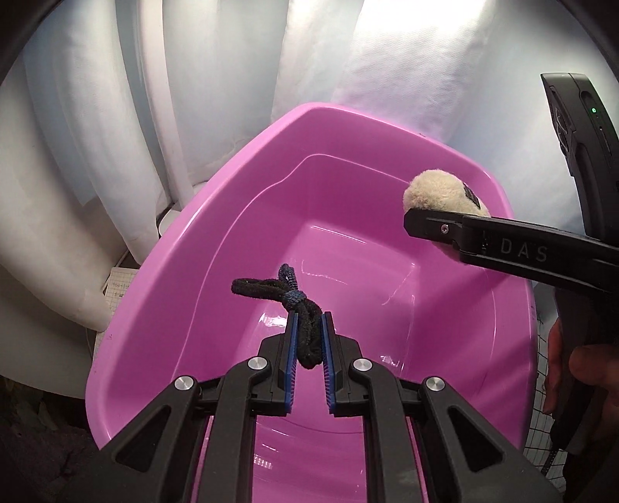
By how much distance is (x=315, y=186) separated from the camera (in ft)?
1.021

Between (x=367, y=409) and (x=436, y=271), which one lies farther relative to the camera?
(x=436, y=271)

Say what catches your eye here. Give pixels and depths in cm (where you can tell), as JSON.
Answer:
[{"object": "pink tub", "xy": [217, 232], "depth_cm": 15.4}, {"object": "black hair tie", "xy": [286, 294]}]

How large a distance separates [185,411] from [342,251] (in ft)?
1.031

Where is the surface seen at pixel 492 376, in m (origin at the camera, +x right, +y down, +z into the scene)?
(0.140, 0.091, 0.125)

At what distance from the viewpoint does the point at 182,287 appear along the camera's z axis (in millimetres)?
131

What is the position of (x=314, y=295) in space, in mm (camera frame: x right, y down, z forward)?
(6, 48, 307)

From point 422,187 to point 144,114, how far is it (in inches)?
11.87

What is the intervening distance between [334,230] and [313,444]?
11.78 inches

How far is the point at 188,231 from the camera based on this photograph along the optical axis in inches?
4.87

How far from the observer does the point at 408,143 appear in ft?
0.757

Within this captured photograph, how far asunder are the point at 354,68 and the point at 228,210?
20.1 centimetres

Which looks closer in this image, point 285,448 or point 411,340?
point 285,448

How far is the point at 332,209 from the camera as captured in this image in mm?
342

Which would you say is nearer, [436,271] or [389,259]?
[436,271]

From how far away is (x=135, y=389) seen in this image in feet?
0.299

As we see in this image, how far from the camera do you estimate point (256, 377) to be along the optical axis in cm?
7.1

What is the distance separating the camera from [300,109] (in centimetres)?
21.6
